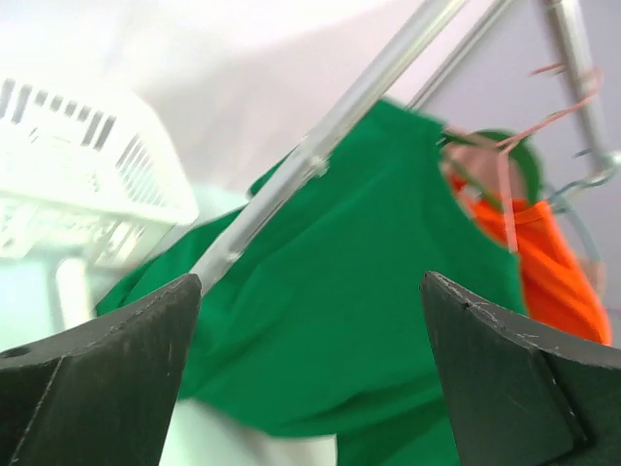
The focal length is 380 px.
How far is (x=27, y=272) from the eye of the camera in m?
0.463

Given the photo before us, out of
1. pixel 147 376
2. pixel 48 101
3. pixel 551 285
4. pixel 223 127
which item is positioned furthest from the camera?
pixel 223 127

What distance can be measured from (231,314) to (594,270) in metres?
0.546

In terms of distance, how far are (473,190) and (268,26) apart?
0.479 metres

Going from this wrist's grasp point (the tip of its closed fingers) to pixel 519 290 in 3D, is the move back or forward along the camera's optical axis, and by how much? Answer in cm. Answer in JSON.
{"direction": "forward", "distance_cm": 20.3}

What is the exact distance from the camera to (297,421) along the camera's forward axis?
440 mm

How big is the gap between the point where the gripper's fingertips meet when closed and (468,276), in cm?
28.3

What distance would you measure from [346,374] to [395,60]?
0.318 metres

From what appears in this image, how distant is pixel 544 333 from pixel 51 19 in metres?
0.709

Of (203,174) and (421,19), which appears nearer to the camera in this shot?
(421,19)

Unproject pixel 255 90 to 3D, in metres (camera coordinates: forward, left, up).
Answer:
(0.777, 0.120, 0.299)

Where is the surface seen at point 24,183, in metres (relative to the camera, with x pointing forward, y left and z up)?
(0.374, 0.288, 0.053)

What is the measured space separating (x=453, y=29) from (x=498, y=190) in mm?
600

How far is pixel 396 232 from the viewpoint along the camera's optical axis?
17.07 inches

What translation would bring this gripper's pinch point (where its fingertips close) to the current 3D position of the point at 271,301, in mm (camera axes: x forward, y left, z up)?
(337, 53, -66)

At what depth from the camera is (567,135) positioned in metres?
0.853

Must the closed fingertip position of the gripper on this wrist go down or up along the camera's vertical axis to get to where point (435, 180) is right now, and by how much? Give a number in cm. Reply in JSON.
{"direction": "up", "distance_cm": 8.0}

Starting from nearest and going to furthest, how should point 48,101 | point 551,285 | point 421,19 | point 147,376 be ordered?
point 147,376, point 421,19, point 551,285, point 48,101

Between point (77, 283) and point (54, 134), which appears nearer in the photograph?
point (77, 283)

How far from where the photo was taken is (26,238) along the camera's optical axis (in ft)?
1.408

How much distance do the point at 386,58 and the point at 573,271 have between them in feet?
1.120

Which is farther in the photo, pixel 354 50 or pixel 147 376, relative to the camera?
pixel 354 50

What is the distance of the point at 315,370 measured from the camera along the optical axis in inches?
17.36

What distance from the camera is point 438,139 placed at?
0.435m

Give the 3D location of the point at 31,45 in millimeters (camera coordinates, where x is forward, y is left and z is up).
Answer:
(550, 413, 279)

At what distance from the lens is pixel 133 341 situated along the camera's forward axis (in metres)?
0.094

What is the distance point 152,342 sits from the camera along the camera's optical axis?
10.5 centimetres
